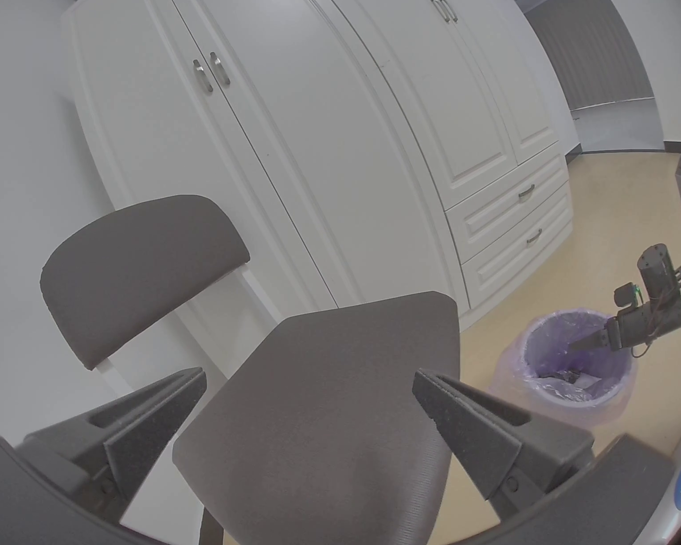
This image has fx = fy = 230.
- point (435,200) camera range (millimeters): 621
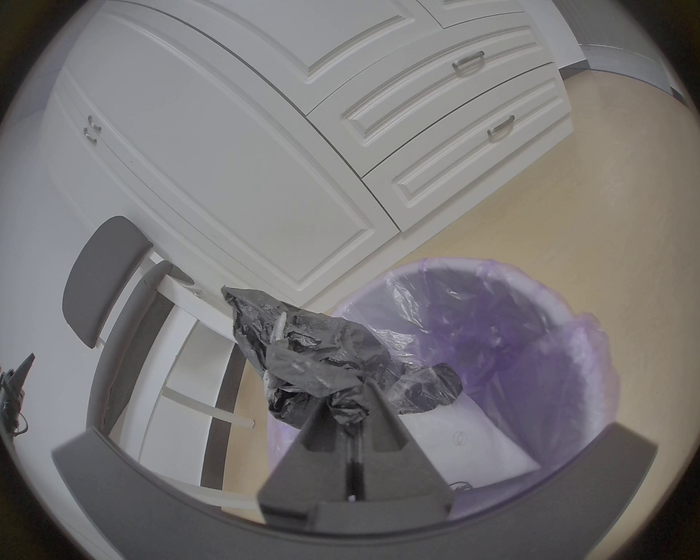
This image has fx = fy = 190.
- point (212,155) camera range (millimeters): 324
